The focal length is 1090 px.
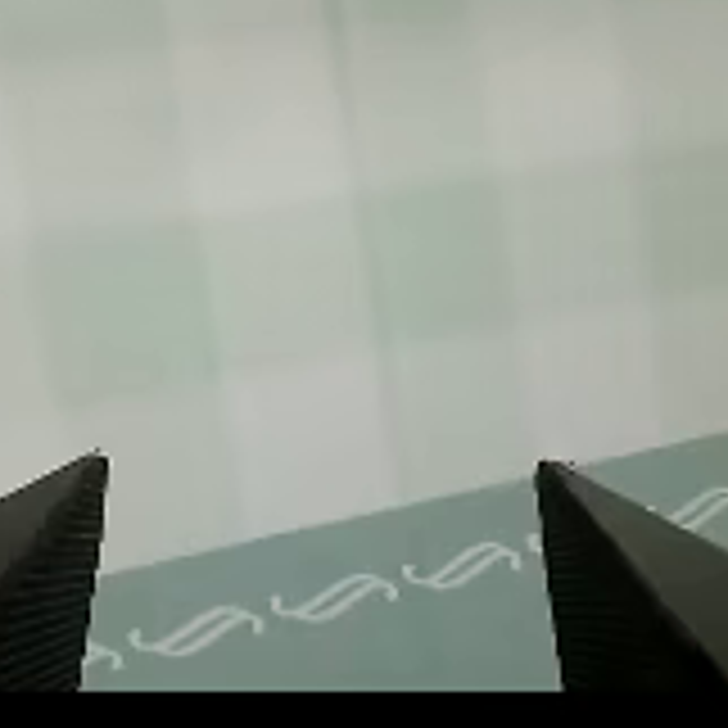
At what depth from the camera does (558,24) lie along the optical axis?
0.902ft

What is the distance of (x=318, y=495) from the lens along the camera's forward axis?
0.268 meters

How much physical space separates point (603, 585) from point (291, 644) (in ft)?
0.591

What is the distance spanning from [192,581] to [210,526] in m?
0.014

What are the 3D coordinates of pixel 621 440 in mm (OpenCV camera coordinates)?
(68, 20, 290)

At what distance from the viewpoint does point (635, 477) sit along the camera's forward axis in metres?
0.292

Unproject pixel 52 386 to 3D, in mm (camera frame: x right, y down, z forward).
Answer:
(-72, 5, 248)

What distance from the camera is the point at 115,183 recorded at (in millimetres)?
248

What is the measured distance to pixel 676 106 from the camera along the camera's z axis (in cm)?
28.6

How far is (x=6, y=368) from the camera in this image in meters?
0.245

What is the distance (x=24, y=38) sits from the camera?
0.240 metres

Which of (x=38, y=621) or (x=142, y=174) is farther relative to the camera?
(x=142, y=174)

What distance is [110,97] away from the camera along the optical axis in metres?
0.246

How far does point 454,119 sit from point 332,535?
0.354 feet

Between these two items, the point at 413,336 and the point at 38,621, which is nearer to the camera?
the point at 38,621

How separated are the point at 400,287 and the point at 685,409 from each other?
0.286 feet

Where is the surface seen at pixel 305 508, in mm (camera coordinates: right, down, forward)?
(-14, 36, 268)

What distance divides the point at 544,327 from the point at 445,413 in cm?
3.4

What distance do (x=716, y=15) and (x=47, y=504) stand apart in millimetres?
244

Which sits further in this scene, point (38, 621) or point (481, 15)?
point (481, 15)

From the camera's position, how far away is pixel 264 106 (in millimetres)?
256
